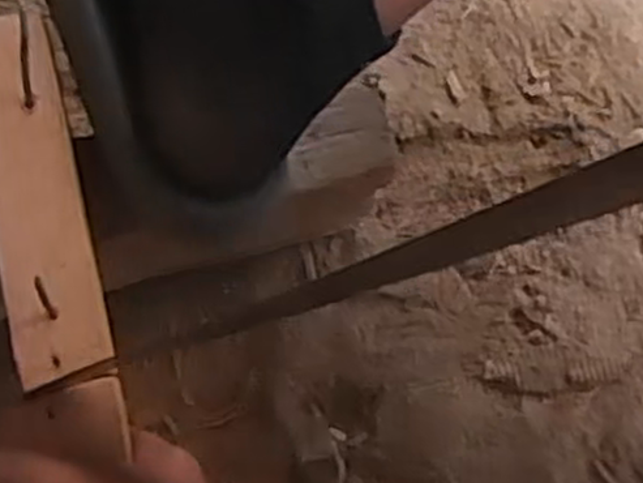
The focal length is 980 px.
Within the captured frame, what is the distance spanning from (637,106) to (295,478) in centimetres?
29.9

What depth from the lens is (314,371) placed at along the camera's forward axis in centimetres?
55.6

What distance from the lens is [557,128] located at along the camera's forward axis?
0.595 m

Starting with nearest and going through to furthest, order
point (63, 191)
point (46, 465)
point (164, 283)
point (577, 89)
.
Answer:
point (46, 465)
point (63, 191)
point (164, 283)
point (577, 89)

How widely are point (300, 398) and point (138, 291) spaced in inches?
4.31

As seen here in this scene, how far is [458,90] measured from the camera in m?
0.598

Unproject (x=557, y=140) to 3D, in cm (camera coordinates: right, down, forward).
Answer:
(14.0, -6.0, 59.3)

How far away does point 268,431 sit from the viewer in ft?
1.810

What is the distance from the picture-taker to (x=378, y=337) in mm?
561

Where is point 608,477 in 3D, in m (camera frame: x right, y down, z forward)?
(0.155, 0.127, 0.542)

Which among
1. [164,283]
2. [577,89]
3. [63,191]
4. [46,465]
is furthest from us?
[577,89]

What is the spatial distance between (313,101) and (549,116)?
0.239 m

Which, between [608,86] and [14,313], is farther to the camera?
[608,86]

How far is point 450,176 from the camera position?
0.592 metres

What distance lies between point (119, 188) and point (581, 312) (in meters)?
0.269

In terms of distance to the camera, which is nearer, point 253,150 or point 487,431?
point 253,150

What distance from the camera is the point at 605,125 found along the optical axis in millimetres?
595

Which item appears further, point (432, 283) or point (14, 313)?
point (432, 283)

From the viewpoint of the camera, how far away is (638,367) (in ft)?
1.813

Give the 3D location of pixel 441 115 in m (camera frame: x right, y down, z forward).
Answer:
(0.072, -0.076, 0.594)

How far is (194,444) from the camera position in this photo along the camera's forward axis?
1.792 ft

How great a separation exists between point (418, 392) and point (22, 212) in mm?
249

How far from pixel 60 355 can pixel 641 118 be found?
0.373 m
